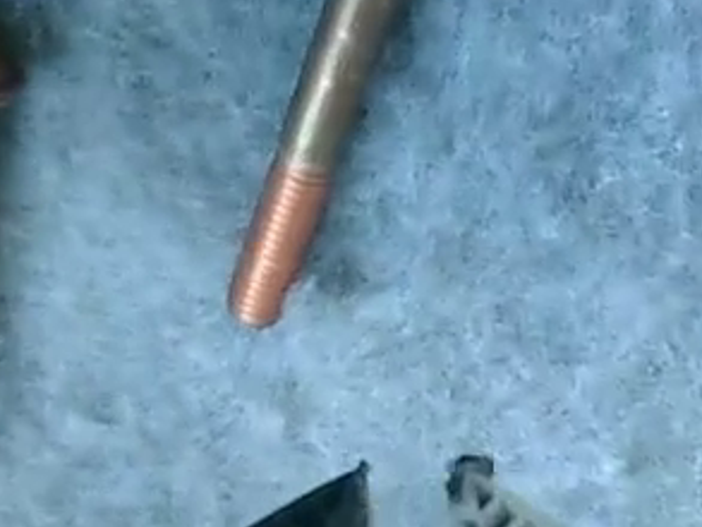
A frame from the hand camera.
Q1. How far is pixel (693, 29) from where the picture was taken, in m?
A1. 0.158 m

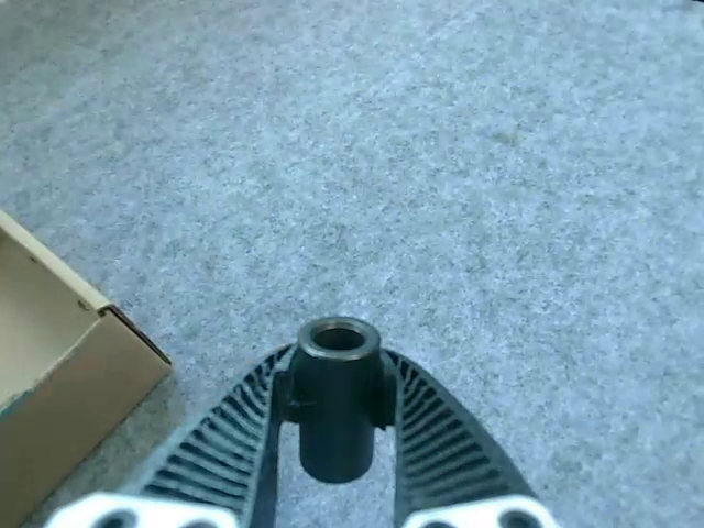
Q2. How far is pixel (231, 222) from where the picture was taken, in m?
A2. 0.239 m

